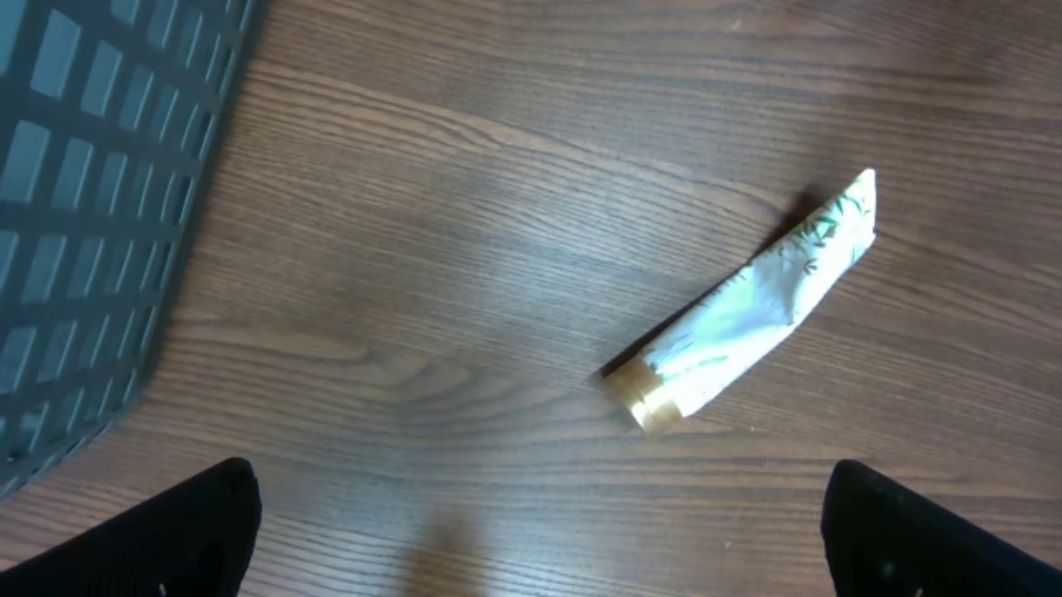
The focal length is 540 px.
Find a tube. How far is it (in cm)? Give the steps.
Location: (757, 305)
Endpoints: (631, 410), (875, 211)
Size in the image = √((875 − 631)² + (410 − 211)²) = 315 px
Actual size ≈ 19.5 cm
Distance = focal length × actual size / size in the image = 540 × 19.5 / 315 = 33.4 cm
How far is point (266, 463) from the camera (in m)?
0.342
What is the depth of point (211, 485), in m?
0.082
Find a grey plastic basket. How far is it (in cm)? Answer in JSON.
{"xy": [123, 68], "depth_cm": 20.2}
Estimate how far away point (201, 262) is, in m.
0.333
